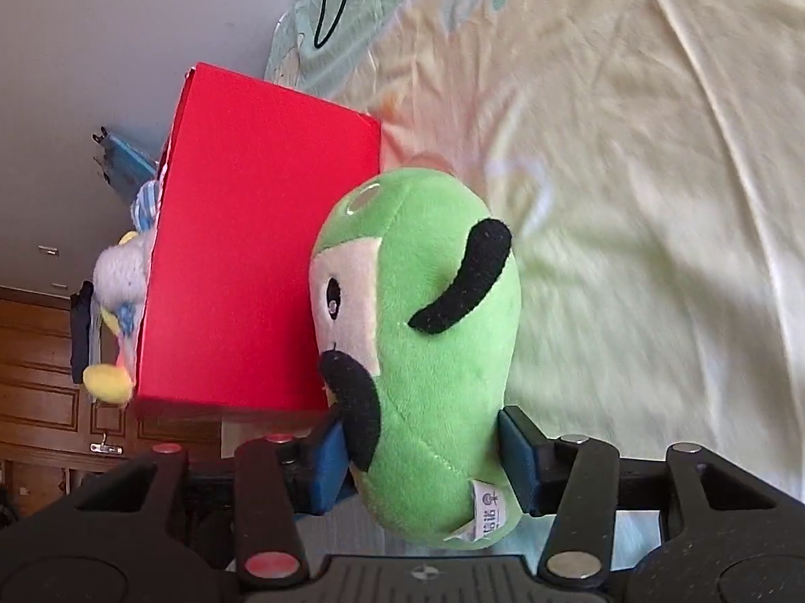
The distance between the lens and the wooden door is 200.4 cm.
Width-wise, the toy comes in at 5.0 cm.
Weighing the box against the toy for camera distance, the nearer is the toy.
